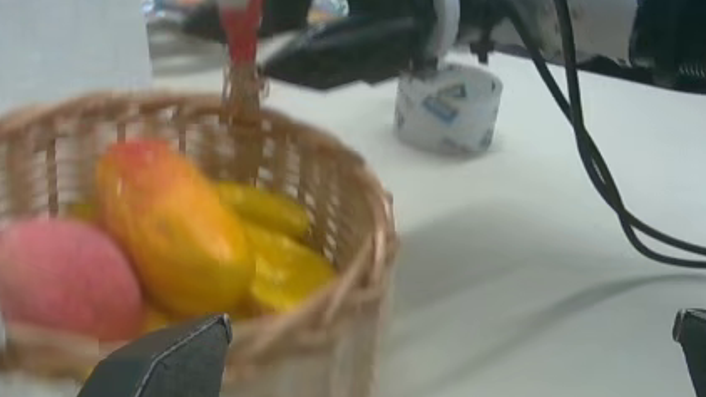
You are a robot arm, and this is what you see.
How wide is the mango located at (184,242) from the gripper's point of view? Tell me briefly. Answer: Somewhere near 4.5 cm.
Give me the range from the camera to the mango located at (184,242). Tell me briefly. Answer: 27.2 cm or so.
